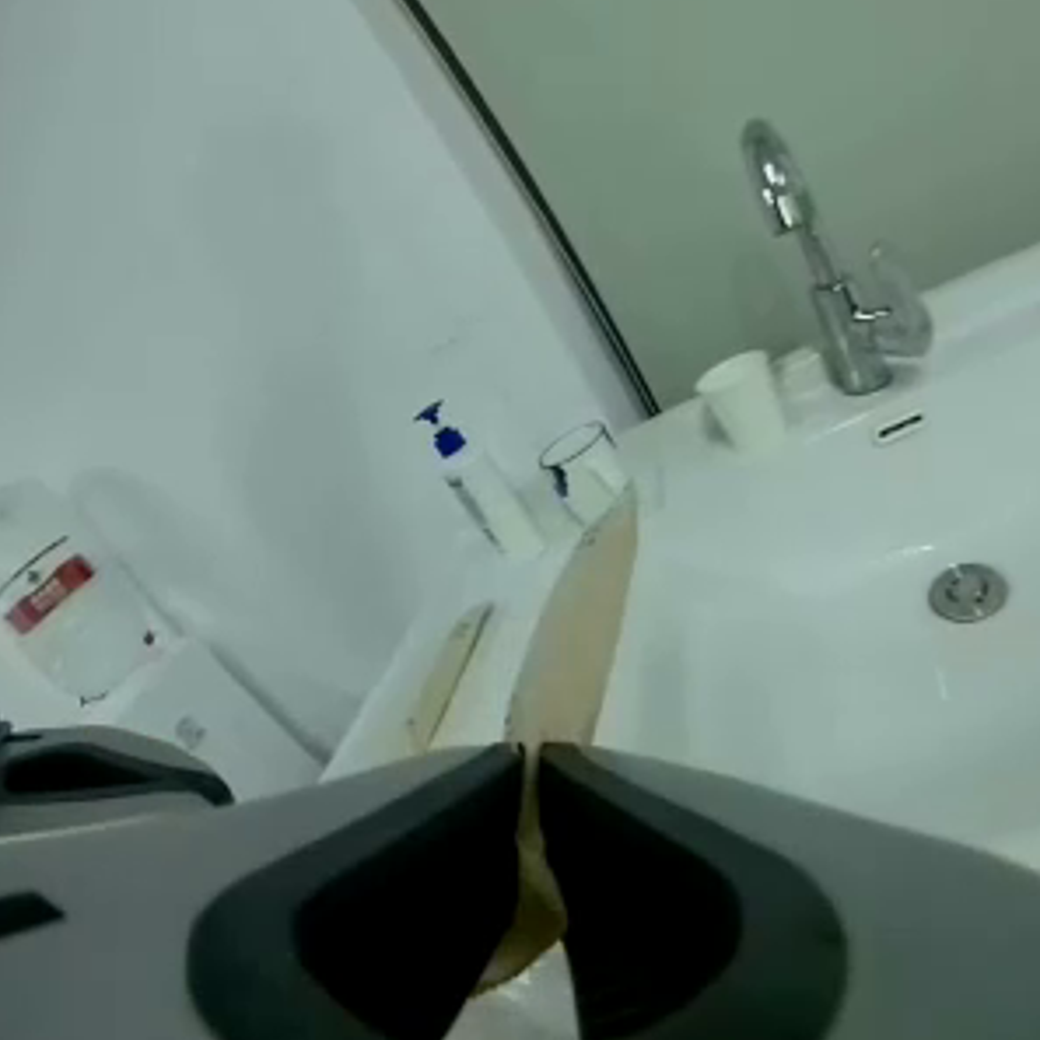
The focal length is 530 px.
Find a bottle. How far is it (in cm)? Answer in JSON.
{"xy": [481, 488], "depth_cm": 54.9}
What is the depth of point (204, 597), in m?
0.98
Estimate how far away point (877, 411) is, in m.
0.43
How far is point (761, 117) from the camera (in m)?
0.53
